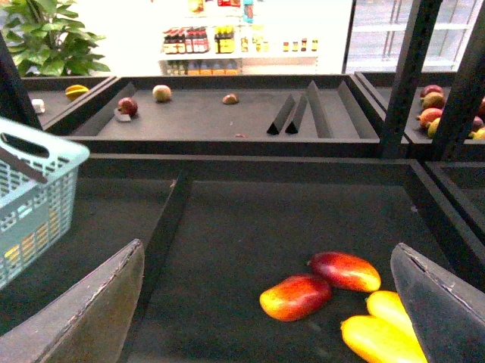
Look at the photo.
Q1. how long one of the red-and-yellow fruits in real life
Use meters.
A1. 0.113 m

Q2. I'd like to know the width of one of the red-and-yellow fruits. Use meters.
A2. 0.066 m

